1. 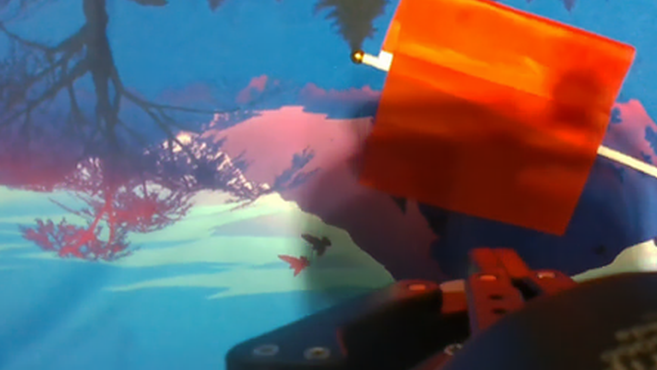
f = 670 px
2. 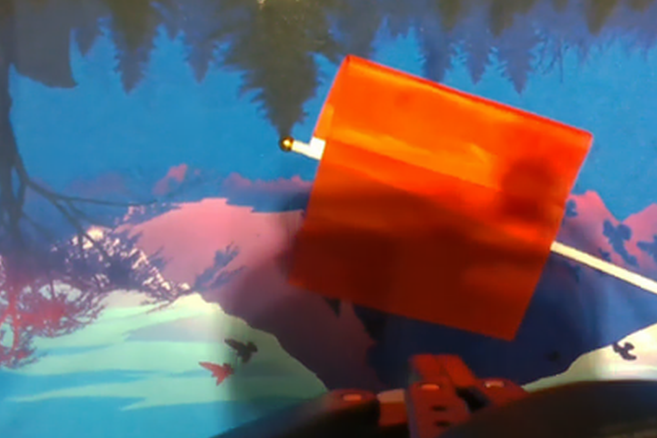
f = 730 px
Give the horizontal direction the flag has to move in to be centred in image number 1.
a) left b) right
a
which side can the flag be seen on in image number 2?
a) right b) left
a
